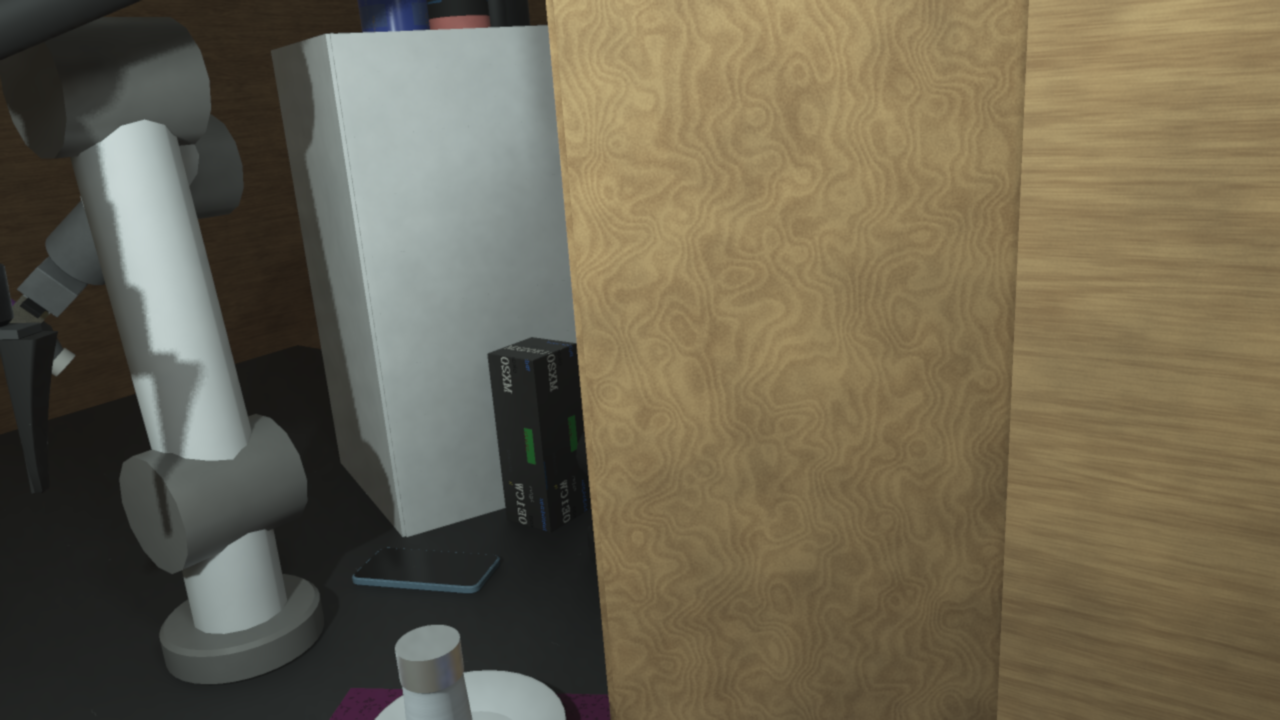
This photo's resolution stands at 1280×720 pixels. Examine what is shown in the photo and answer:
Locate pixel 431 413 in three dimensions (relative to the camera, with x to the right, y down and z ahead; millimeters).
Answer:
(-232, 59, 1064)

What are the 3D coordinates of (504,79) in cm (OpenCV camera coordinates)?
(-14.5, -30.1, 102.6)

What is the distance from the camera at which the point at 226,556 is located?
82.6 cm

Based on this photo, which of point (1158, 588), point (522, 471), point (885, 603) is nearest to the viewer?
point (1158, 588)

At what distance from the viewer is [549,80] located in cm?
105.3

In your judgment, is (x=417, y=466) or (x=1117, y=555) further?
(x=417, y=466)

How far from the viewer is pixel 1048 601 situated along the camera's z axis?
0.462 m

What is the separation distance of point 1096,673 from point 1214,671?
0.165ft

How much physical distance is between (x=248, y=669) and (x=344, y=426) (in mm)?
453

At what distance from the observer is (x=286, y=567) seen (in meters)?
1.030

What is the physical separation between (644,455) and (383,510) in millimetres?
749

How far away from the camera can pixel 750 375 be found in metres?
0.457

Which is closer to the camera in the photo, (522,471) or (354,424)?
(522,471)

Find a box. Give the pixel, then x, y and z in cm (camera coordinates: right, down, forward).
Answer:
(539, 431), at (-10.8, 7.7, 103.2)

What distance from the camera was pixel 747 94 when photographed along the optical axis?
0.420 meters

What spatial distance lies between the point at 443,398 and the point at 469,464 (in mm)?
87

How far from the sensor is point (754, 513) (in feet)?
1.566

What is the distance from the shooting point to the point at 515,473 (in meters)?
1.074
